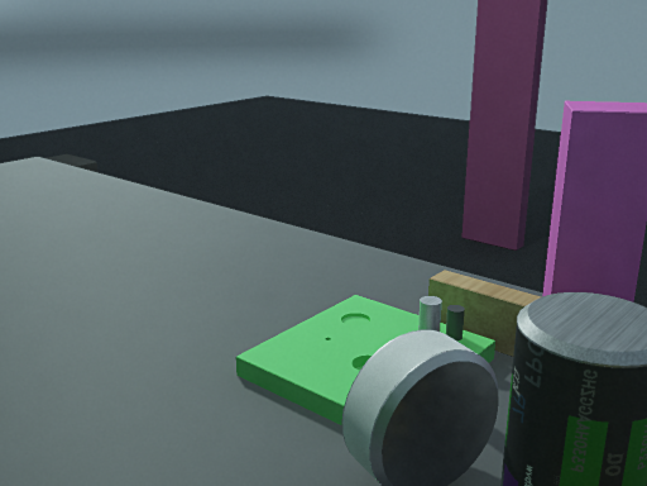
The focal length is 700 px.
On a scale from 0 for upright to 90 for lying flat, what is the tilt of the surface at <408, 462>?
0 degrees

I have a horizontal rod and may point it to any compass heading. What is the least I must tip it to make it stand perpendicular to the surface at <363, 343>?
90 degrees

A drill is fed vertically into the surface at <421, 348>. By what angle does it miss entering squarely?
7 degrees

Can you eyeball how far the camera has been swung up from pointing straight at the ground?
70 degrees

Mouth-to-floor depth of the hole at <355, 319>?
0.003 meters

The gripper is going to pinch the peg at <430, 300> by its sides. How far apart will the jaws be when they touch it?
0.014 meters

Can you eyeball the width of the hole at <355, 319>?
0.023 meters

